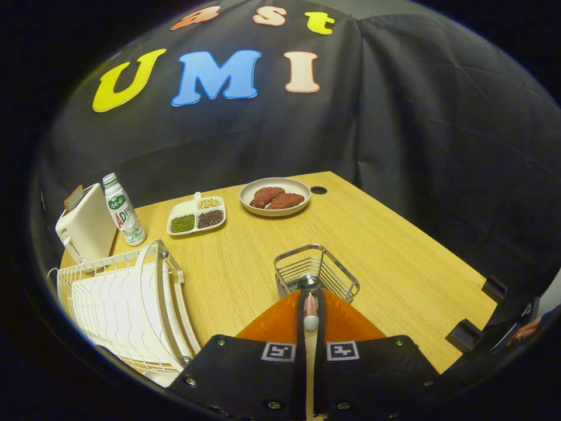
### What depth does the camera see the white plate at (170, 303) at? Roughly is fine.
9 in.

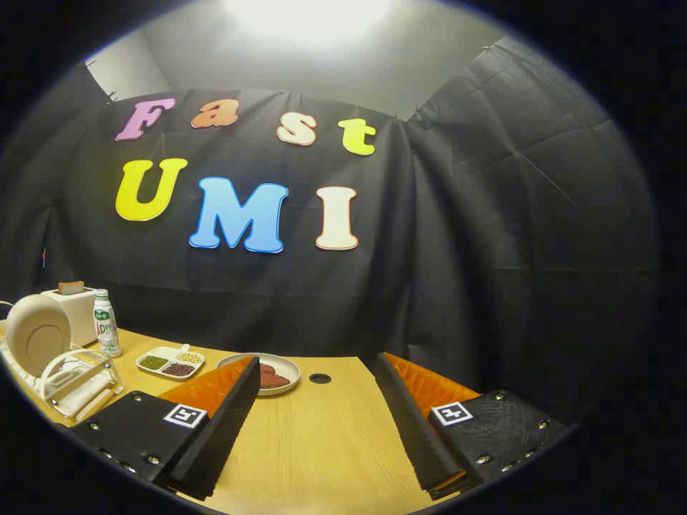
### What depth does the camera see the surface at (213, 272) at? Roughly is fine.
28 in.

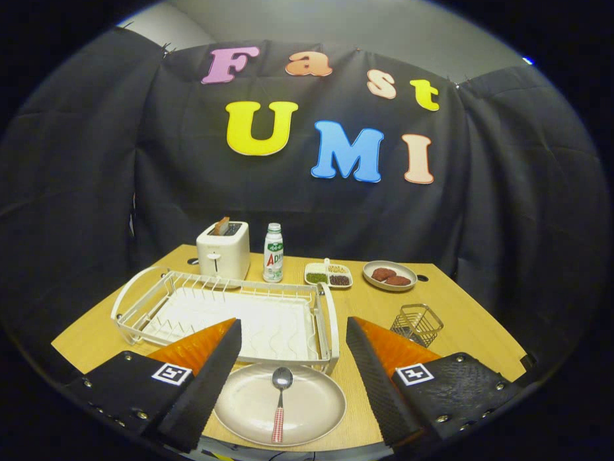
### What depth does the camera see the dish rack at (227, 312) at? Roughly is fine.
18 in.

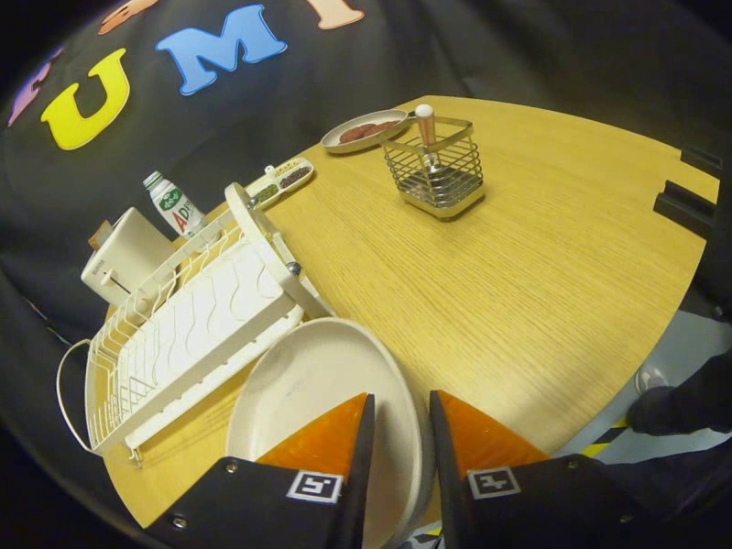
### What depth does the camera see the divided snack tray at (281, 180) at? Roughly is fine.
23 in.

